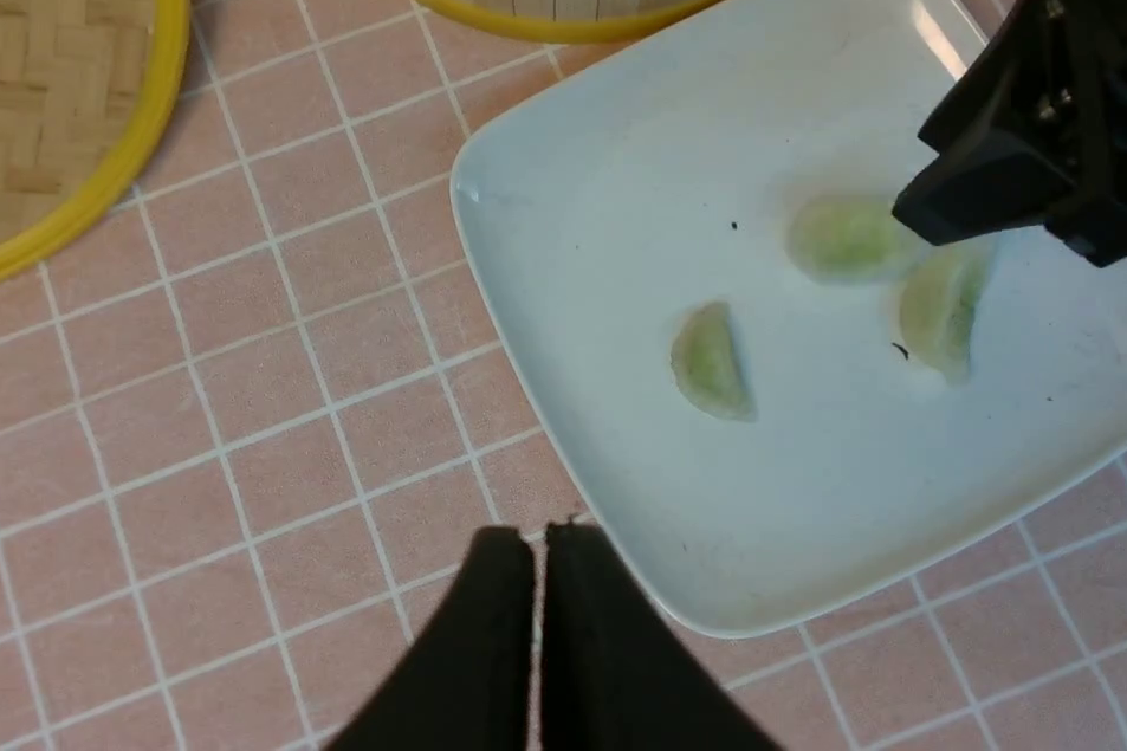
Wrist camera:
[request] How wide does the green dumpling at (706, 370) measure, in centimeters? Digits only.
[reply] 2.4
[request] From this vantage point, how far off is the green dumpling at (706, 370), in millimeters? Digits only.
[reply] 427
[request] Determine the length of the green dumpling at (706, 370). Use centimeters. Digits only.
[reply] 4.4
